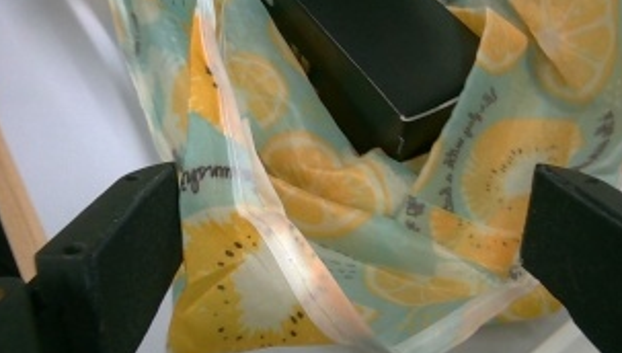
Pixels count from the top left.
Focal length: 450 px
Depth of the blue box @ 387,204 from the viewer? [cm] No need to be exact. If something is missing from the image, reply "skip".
skip
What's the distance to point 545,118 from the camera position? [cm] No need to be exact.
16 centimetres
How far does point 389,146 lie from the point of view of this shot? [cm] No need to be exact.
16 centimetres
